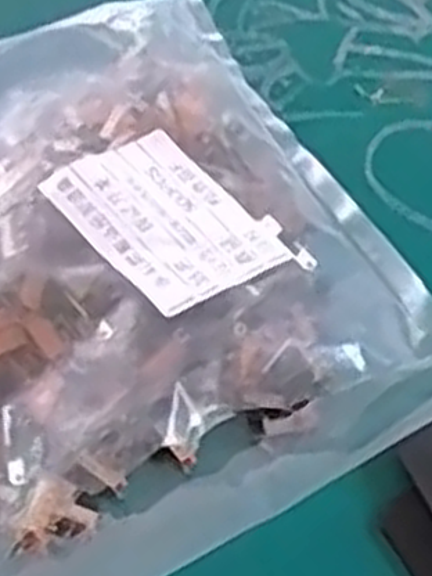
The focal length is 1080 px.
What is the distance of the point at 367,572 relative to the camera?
0.977 ft

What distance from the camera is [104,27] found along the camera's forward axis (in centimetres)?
40.0

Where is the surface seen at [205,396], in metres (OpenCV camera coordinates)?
(-0.003, 0.030, 0.296)

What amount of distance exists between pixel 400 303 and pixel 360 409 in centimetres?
3.6

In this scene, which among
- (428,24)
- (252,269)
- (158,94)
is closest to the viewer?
(252,269)

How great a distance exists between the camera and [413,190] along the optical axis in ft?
1.268

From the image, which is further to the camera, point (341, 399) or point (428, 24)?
point (428, 24)

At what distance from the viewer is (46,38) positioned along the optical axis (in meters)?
0.387

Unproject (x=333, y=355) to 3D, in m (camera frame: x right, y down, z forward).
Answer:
(0.036, 0.021, 0.328)

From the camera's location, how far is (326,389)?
1.060 feet

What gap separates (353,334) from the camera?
0.333 m

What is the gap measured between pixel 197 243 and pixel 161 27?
0.403 ft

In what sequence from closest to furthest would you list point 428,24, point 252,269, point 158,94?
1. point 252,269
2. point 158,94
3. point 428,24

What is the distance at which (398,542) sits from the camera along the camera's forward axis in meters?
0.302

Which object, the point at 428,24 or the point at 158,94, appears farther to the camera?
the point at 428,24

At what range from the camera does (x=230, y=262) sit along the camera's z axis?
0.321 m

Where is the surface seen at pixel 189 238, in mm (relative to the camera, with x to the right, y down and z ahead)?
(-8, -15, 326)

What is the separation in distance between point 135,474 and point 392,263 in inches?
4.18

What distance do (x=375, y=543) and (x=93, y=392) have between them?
3.56 inches

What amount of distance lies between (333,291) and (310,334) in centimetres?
1.9

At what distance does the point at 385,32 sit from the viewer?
1.441 feet

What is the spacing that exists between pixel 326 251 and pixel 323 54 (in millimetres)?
111
